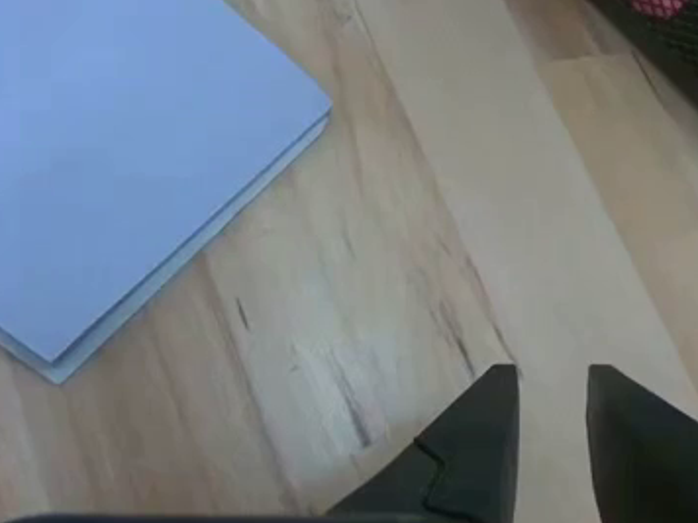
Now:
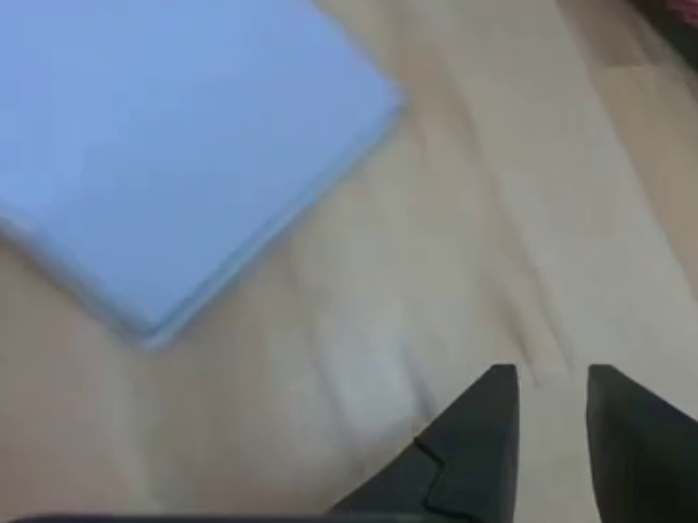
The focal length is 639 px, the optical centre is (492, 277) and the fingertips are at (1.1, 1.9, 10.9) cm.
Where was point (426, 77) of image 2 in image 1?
[361, 80]
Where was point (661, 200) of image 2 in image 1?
[615, 196]
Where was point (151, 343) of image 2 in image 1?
[52, 375]
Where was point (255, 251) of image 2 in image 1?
[175, 271]
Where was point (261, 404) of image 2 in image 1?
[180, 432]
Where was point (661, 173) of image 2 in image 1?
[614, 167]
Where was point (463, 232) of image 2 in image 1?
[401, 238]
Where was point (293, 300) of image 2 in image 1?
[216, 320]
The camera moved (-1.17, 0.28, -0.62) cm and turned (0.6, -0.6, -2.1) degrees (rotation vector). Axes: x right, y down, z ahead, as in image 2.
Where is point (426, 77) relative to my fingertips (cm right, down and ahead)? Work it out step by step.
Same point in image 1: (361, 80)
Lens distortion: small
Corrected for the turn = (361, 80) rotated by (-0.6, 0.6, 2.1) degrees = (376, 83)
Shift in x = 376 − 426 = -50 px
Pixels from centre = 376 − 492 = -116 px
Depth = (focal length × move right − pixels from centre × move ahead) / shift = (639 × (-1.17) − (-116) × (-0.62)) / (-50) = (-747.63 − 71.92) / (-50) = -819.55 / (-50) = 16.4 cm
Right of the camera = (x − centre x) × depth / focal length = (426 − 492) × 16.4 / 639 = -1.7 cm
Down from the camera = (y − centre y) × depth / focal length = (77 − 277) × 16.4 / 639 = -5.1 cm
Offset = (right, down, depth) − fingertips = (-1.7, -5.1, 16.4) − (1.1, 1.9, 10.9) = (-2.8, -7.0, 5.5) cm
Between the fingers? no
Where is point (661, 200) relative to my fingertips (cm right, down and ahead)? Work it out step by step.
Same point in image 1: (615, 196)
Lens distortion: small
Corrected for the turn = (615, 196) rotated by (-0.6, 0.6, 2.1) degrees = (625, 207)
Shift in x = 625 − 661 = -36 px
Pixels from centre = 625 − 492 = 133 px
Depth = (focal length × move right − pixels from centre × move ahead) / shift = (639 × (-1.17) − 133 × (-0.62)) / (-36) = (-747.63 − (-82.46)) / (-36) = -665.17 / (-36) = 18.5 cm
Right of the camera = (x − centre x) × depth / focal length = (661 − 492) × 18.5 / 639 = 4.9 cm
Down from the camera = (y − centre y) × depth / focal length = (200 − 277) × 18.5 / 639 = -2.2 cm
Offset = (right, down, depth) − fingertips = (4.9, -2.2, 18.5) − (1.1, 1.9, 10.9) = (3.8, -4.1, 7.6) cm
Between the fingers? no
